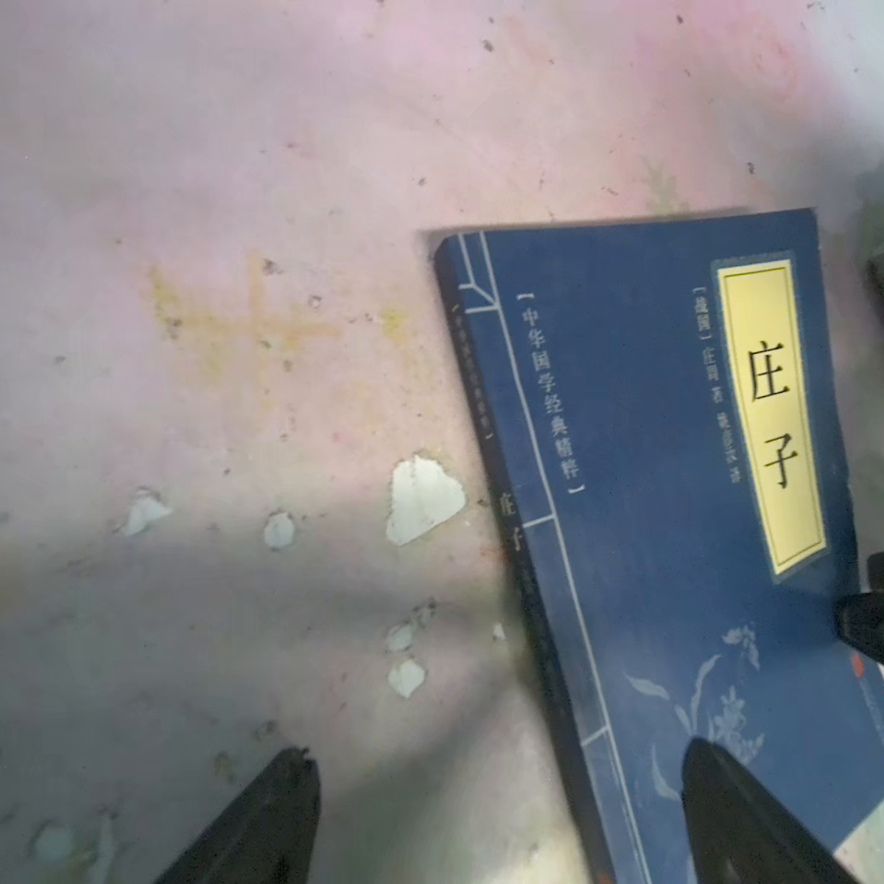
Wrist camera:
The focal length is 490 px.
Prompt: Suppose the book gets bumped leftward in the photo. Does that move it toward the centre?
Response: yes

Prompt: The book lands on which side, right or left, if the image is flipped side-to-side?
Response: left

